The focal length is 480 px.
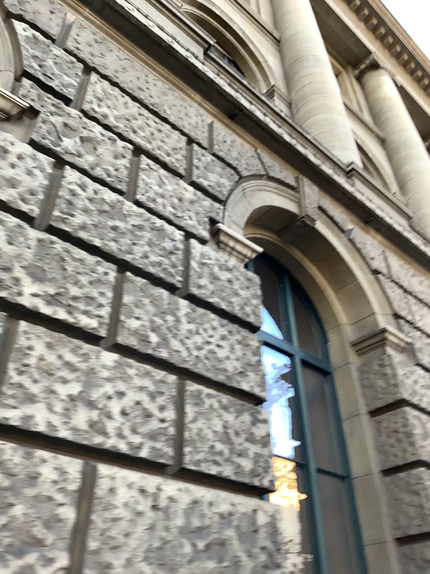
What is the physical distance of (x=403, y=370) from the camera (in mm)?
4199

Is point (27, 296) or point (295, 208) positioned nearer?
point (27, 296)

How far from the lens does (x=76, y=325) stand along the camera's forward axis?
7.30ft

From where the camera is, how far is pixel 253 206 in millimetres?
4238

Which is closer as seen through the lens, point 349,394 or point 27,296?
point 27,296

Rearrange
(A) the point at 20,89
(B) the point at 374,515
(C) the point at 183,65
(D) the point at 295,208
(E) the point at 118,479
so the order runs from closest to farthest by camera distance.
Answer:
(E) the point at 118,479, (A) the point at 20,89, (B) the point at 374,515, (C) the point at 183,65, (D) the point at 295,208

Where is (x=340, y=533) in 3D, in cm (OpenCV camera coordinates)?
(108, 215, 409)

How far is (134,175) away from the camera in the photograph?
3.07 meters

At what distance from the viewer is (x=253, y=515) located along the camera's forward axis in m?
2.41

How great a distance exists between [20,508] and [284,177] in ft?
12.5

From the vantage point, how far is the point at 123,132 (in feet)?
10.6

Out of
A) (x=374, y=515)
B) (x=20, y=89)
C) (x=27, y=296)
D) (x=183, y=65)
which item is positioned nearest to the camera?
(x=27, y=296)

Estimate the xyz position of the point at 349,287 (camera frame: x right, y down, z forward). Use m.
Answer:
(1.37, 0.06, 4.87)

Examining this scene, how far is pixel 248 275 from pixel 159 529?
1.87 metres

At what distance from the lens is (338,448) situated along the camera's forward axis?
4.49 meters

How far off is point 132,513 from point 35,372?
2.28ft

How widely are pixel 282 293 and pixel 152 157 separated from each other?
2.09 m

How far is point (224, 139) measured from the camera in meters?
4.24

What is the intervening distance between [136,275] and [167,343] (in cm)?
42

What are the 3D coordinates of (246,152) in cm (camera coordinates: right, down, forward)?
(30, -118, 441)

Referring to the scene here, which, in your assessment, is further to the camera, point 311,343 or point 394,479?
point 311,343

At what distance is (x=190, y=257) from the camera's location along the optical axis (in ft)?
10.1

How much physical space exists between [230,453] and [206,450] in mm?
164
